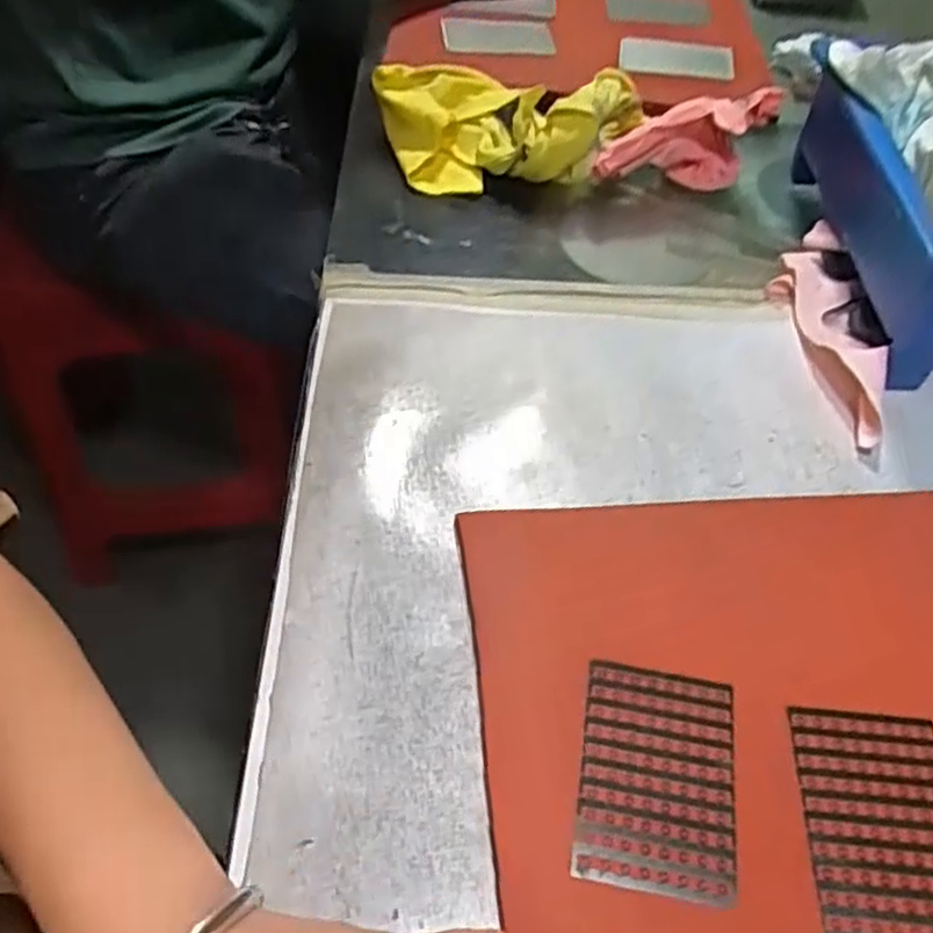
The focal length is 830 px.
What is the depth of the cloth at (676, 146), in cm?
52.6
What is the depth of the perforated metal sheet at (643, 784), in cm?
30.4
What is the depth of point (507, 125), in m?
0.504
